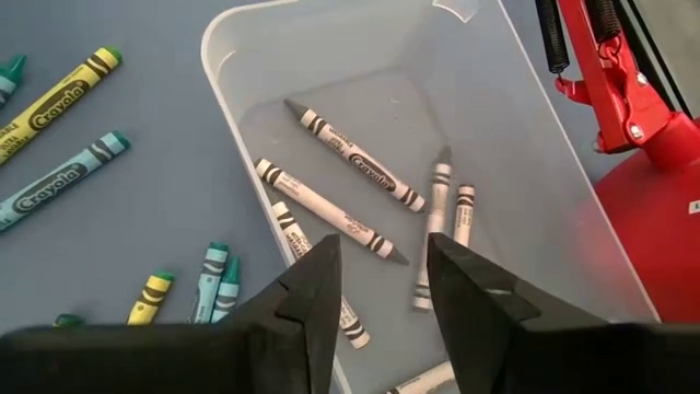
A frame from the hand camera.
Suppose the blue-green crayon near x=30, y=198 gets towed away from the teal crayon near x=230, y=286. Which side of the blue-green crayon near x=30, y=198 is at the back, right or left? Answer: right
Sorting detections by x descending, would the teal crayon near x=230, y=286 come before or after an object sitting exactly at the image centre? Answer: after
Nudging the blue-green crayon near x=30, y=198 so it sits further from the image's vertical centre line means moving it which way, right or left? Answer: left
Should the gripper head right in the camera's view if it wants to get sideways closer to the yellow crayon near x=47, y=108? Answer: no
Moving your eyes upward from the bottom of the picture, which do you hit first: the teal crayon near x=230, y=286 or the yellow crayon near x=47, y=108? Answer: the teal crayon
